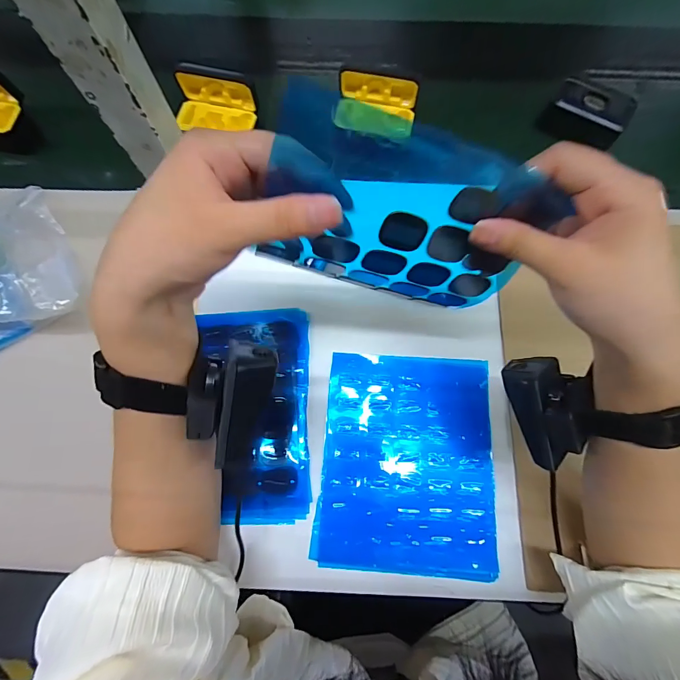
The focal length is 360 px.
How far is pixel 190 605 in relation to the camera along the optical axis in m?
0.204

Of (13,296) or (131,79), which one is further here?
(13,296)

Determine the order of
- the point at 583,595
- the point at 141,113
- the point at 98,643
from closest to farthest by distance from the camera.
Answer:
the point at 98,643 → the point at 583,595 → the point at 141,113

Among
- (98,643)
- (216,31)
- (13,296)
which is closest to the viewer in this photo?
(98,643)

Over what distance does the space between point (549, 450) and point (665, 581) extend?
0.343ft

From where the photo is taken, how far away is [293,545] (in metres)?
0.301

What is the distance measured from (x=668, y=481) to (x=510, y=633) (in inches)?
12.79

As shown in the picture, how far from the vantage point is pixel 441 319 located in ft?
1.147

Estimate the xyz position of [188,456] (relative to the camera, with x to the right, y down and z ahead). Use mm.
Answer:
(-96, 74, 228)

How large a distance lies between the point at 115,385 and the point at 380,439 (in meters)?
0.221

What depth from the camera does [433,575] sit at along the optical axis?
29.9 cm

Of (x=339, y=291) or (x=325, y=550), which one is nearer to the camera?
(x=325, y=550)

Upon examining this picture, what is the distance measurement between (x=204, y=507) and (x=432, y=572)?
0.195 meters

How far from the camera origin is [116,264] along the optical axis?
0.152 metres

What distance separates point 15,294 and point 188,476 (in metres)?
0.238

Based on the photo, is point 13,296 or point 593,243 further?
point 13,296

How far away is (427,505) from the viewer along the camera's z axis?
12.28 inches

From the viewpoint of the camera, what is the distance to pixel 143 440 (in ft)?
0.693

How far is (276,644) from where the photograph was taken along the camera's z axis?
24.1cm

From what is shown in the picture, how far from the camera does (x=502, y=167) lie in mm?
159

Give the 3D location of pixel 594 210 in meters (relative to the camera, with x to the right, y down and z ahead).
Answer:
(0.113, -0.058, 0.159)

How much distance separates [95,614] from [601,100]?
23.73 inches

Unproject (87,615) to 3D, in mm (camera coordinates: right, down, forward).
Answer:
(-132, 144, 187)
